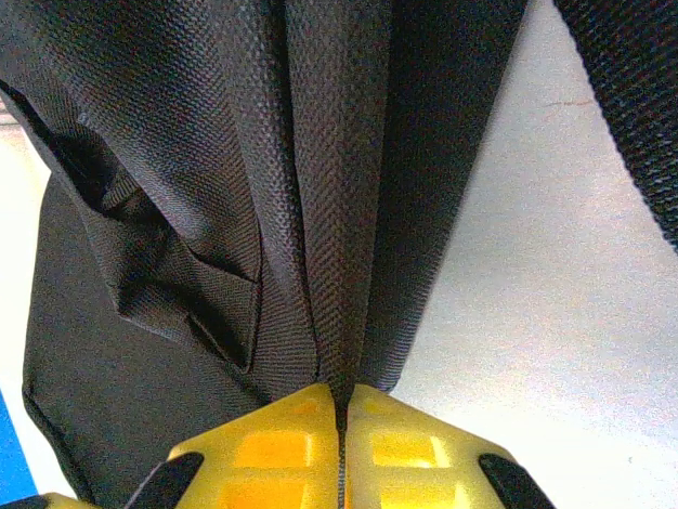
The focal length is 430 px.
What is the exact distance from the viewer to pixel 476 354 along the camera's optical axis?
0.12 meters

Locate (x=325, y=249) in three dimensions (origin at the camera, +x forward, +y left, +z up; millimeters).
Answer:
(89, 3, 1)

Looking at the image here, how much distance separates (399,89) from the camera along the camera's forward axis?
3.63 inches

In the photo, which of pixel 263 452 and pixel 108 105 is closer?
pixel 263 452

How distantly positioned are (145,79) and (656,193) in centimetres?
11.5

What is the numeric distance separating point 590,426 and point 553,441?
12 millimetres

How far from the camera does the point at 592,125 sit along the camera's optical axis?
8.1 cm

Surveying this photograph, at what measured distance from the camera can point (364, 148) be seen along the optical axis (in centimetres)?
7.8

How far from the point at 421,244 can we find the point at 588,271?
0.04 meters

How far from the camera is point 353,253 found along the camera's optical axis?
87mm

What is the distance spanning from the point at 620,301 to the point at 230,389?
13.1cm

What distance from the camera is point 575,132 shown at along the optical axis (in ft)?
0.27

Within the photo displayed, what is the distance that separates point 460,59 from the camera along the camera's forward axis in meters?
0.09

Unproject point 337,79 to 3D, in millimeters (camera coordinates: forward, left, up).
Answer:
(72, 0, 30)

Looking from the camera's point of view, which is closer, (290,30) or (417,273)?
(290,30)

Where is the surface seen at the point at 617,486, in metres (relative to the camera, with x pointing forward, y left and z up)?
(0.095, -0.063, -0.052)

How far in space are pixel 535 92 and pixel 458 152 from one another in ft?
0.07

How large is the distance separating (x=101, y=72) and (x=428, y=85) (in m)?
0.08

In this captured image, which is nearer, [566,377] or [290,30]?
[290,30]

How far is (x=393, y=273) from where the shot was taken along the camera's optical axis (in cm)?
11.5

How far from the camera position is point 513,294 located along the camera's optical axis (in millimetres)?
102
